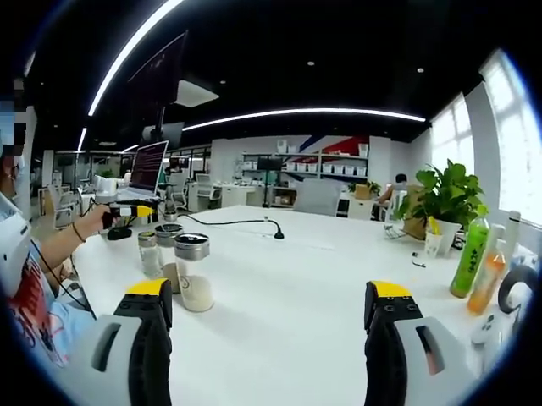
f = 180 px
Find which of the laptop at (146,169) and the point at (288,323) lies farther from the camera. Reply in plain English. That would be the laptop at (146,169).
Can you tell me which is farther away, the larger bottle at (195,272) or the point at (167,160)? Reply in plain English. The point at (167,160), I'd say.
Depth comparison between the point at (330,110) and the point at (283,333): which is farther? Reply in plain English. the point at (330,110)
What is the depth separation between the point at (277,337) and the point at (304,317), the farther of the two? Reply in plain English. It's 0.043 m deeper.
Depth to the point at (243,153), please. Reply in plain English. It's roughly 5.532 m from the lens.
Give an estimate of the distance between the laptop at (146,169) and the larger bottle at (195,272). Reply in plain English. Roughly 0.714 m.
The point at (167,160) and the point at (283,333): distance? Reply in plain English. Somewhere around 5.855 m.
